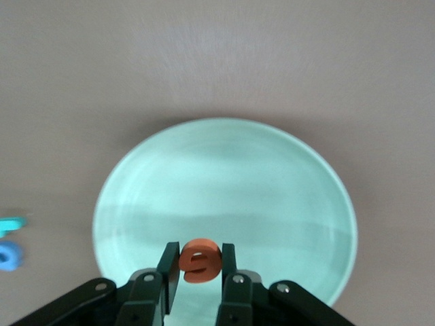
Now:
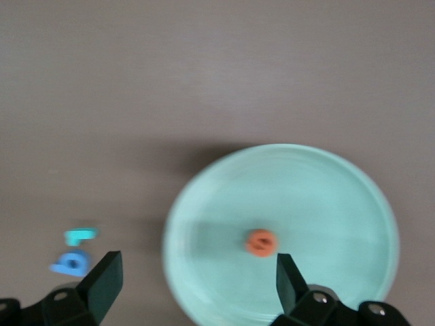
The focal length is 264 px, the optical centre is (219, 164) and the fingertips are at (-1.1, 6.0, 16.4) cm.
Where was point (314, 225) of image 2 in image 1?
[265, 209]
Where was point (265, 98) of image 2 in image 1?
[205, 63]
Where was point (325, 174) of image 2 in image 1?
[278, 153]
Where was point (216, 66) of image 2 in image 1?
[144, 26]
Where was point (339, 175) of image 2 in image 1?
[293, 155]
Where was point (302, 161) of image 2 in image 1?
[251, 139]
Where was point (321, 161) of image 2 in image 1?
[271, 138]
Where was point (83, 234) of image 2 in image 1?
[8, 224]
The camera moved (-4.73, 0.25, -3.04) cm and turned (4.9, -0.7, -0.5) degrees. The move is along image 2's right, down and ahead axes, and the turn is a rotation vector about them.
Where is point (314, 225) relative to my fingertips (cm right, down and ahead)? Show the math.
In image 1: (265, 209)
Lens distortion: small
Corrected for the turn = (265, 209) rotated by (-4.9, 0.7, 0.5) degrees = (269, 233)
Disparity in x = 269 − 314 = -45 px
Pixels from centre = 269 − 219 = 50 px
Depth = (focal length × move right − pixels from centre × move ahead) / disparity = (264 × (-4.73) − 50 × (-3.04)) / (-45) = (-1248.72 − (-152)) / (-45) = -1096.72 / (-45) = 24.4 cm
Right of the camera ≈ 8.9 cm
Down from the camera ≈ 5.8 cm
From the fingertips = (right, down, depth) − fingertips = (8.9, 5.8, 24.4) − (-1.1, 6.0, 16.4) = (10.0, -0.2, 8.0) cm
If I closed now, would that point be between the fingertips? no
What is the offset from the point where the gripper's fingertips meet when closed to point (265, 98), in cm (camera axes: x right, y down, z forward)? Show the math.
In image 1: (205, 63)
Lens distortion: small
Corrected for the turn = (205, 63) rotated by (-4.9, 0.7, 0.5) degrees = (209, 88)
Disparity in x = 209 − 265 = -56 px
Pixels from centre = 209 − 219 = -10 px
Depth = (focal length × move right − pixels from centre × move ahead) / disparity = (264 × (-4.73) − (-10) × (-3.04)) / (-56) = (-1248.72 − 30.4) / (-56) = -1279.12 / (-56) = 22.8 cm
Right of the camera = (x − centre x) × depth / focal length = (265 − 219) × 22.8 / 264 = 4.0 cm
Down from the camera = (y − centre y) × depth / focal length = (98 − 164) × 22.8 / 264 = -5.7 cm
From the fingertips = (right, down, depth) − fingertips = (4.0, -5.7, 22.8) − (-1.1, 6.0, 16.4) = (5.1, -11.7, 6.4) cm
If I closed now, would that point be between the fingertips? no
